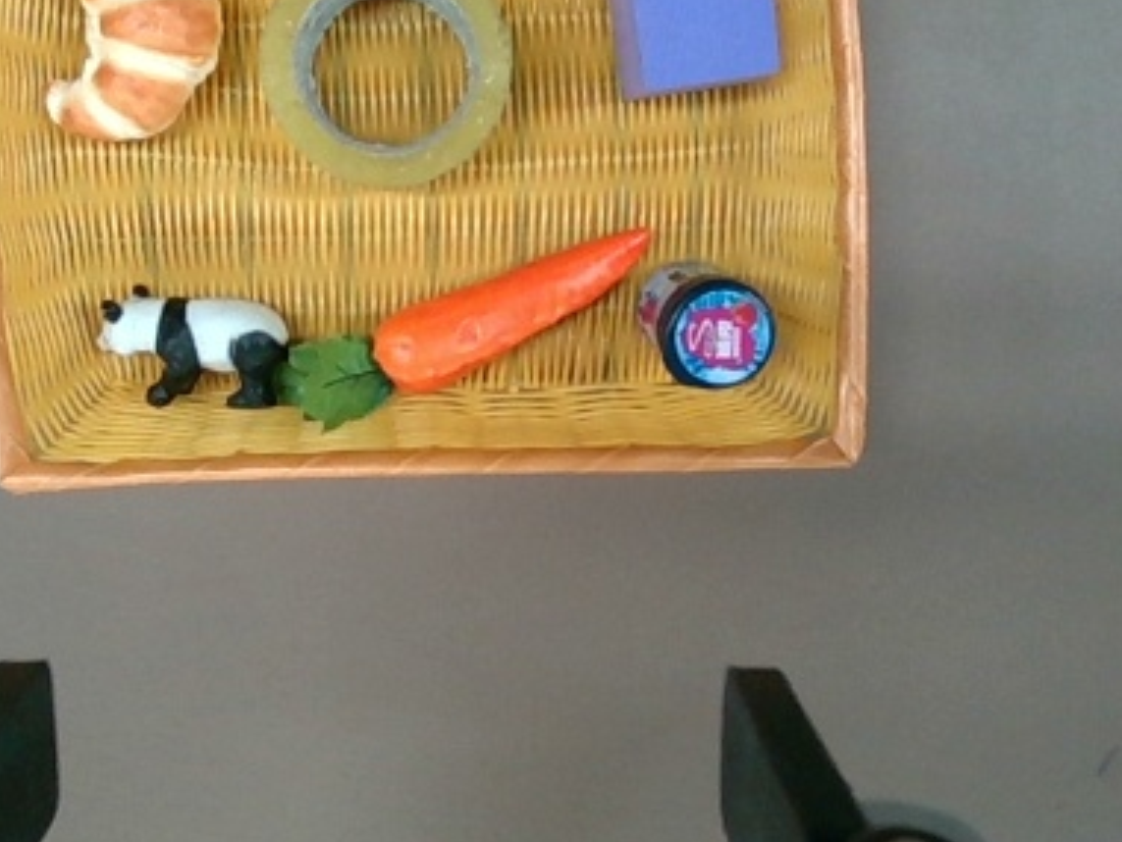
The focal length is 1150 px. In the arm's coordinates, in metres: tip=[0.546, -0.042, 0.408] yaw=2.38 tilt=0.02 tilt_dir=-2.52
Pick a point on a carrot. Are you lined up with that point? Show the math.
Carrot: pixel (454, 334)
Where the gripper would land: (436, 382)
Offset right in the image ≈ 0.009 m
Offset up in the image ≈ 0.022 m
Image right, in the arm's axes = (cos(yaw), sin(yaw)) = (cos(2.38), sin(2.38)) = (-0.724, 0.690)
Image up, in the arm's axes = (-sin(yaw), cos(yaw)) = (-0.690, -0.724)
Move = offset right · image right + offset up · image up = 0.009 · (-0.724, 0.690) + 0.022 · (-0.690, -0.724) = (-0.022, -0.010) m
New position = tip + move = (0.546, -0.042) + (-0.022, -0.010) = (0.524, -0.052) m
Length of the move = √((-0.022)² + (-0.010)²) = 0.024 m
Lined up (within 0.02 m)? 0.024 ≥ 0.02, so no
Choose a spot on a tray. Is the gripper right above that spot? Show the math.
Tray: pixel (740, 175)
Where the gripper would land: (436, 382)
Offset right in the image ≈ 0.149 m
Offset up in the image ≈ 0.094 m
Image right, in the arm's axes = (cos(yaw), sin(yaw)) = (cos(2.38), sin(2.38)) = (-0.724, 0.690)
Image up, in the arm's axes = (-sin(yaw), cos(yaw)) = (-0.690, -0.724)
Move = offset right · image right + offset up · image up = 0.149 · (-0.724, 0.690) + 0.094 · (-0.690, -0.724) = (-0.173, 0.035) m
New position = tip + move = (0.546, -0.042) + (-0.173, 0.035) = (0.373, -0.007) m
Length of the move = √((-0.173)² + 0.035²) = 0.177 m
Lined up (within 0.02 m)? 0.177 ≥ 0.02, so no
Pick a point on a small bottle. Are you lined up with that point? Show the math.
Small bottle: pixel (708, 322)
Where the gripper would land: (436, 382)
Offset right in the image ≈ 0.116 m
Offset up in the image ≈ 0.029 m
Image right, in the arm's axes = (cos(yaw), sin(yaw)) = (cos(2.38), sin(2.38)) = (-0.724, 0.690)
Image up, in the arm's axes = (-sin(yaw), cos(yaw)) = (-0.690, -0.724)
Move = offset right · image right + offset up · image up = 0.116 · (-0.724, 0.690) + 0.029 · (-0.690, -0.724) = (-0.104, 0.059) m
New position = tip + move = (0.546, -0.042) + (-0.104, 0.059) = (0.442, 0.017) m
Length of the move = √((-0.104)² + 0.059²) = 0.120 m
Lined up (within 0.02 m)? 0.120 ≥ 0.02, so no
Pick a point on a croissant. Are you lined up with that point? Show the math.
Croissant: pixel (151, 13)
Where the gripper would land: (436, 382)
Offset right in the image ≈ -0.121 m
Offset up in the image ≈ 0.169 m
Image right, in the arm's axes = (cos(yaw), sin(yaw)) = (cos(2.38), sin(2.38)) = (-0.724, 0.690)
Image up, in the arm's axes = (-sin(yaw), cos(yaw)) = (-0.690, -0.724)
Move = offset right · image right + offset up · image up = -0.121 · (-0.724, 0.690) + 0.169 · (-0.690, -0.724) = (-0.029, -0.206) m
New position = tip + move = (0.546, -0.042) + (-0.029, -0.206) = (0.517, -0.248) m
Length of the move = √((-0.029)² + (-0.206)²) = 0.208 m
Lined up (within 0.02 m)? 0.208 ≥ 0.02, so no
